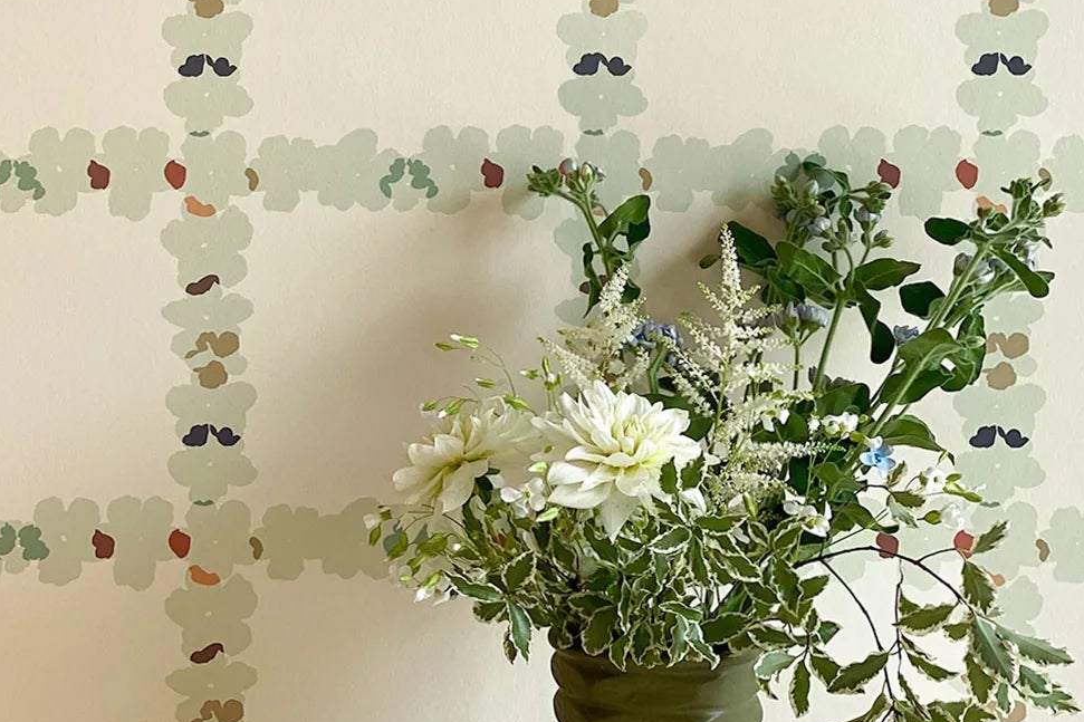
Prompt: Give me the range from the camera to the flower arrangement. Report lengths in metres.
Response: 1.42 meters

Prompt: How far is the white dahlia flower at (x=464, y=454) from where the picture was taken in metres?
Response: 1.46 meters

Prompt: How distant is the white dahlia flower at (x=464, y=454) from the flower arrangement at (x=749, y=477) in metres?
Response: 0.16 meters

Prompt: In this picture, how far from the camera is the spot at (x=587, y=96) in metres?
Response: 1.62 meters

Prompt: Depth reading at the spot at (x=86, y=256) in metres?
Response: 1.62 meters

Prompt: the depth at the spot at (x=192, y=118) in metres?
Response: 1.62 meters

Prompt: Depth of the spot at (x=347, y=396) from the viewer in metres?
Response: 1.62 meters

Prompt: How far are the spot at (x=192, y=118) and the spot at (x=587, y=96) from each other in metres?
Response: 0.25 meters

